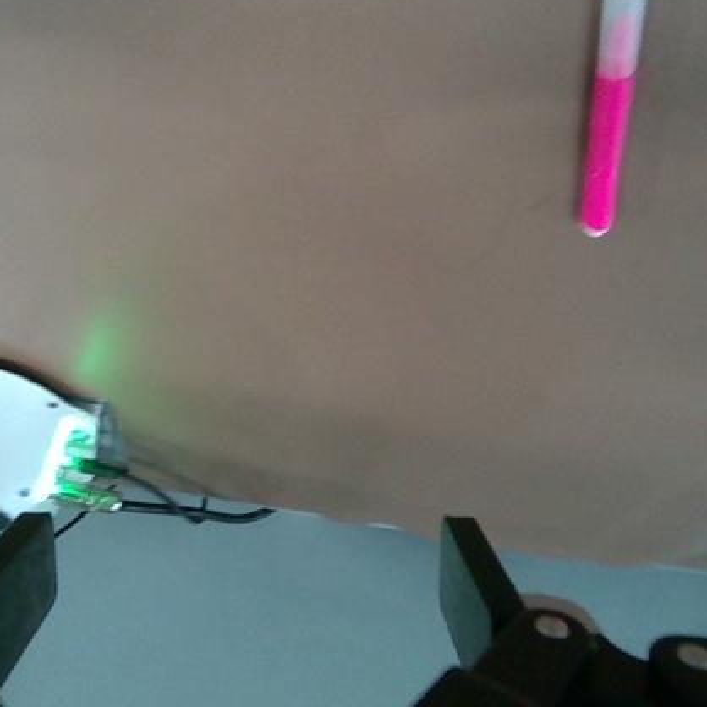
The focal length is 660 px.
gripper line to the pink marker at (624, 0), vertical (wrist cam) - 17.5 centimeters up
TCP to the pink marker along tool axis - 10.8 centimeters
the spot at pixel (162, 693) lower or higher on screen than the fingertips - lower
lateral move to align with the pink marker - 14.3 centimeters right
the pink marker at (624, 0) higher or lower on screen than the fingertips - higher
